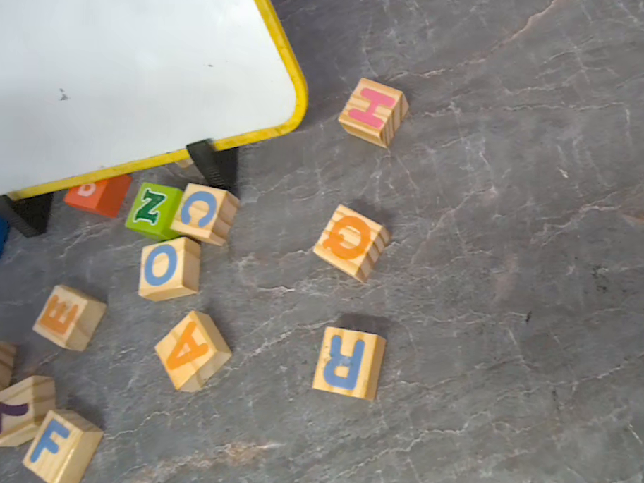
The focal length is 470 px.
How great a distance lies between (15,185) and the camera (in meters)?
0.368

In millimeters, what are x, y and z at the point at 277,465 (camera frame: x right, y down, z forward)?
(-21, 109, 250)

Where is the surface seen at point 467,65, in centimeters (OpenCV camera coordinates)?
(8.9, -9.9, 28.3)

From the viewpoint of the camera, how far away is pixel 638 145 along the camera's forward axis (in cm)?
22.1

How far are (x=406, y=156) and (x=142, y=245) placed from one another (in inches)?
7.09

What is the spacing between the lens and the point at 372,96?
28.6 cm

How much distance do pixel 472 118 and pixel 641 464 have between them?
18.9cm

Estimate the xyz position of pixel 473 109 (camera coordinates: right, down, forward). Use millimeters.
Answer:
(89, -72, 270)

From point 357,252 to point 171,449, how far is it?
146 millimetres

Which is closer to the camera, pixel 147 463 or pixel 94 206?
pixel 147 463

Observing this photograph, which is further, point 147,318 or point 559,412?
point 147,318

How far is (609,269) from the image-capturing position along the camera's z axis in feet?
0.680

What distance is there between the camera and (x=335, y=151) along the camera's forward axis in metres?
0.302

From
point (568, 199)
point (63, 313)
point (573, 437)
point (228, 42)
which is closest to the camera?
point (573, 437)

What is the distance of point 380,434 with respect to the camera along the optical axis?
0.231 m

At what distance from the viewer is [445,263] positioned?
246mm

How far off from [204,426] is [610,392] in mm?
213

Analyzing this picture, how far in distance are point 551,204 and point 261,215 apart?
6.78 inches

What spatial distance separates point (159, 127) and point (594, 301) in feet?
0.852

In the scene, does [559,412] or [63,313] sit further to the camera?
[63,313]

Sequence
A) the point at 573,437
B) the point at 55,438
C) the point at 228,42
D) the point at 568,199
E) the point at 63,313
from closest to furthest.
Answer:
the point at 573,437
the point at 568,199
the point at 228,42
the point at 55,438
the point at 63,313

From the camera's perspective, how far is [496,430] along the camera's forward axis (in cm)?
20.6

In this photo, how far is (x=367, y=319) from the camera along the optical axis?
0.837ft
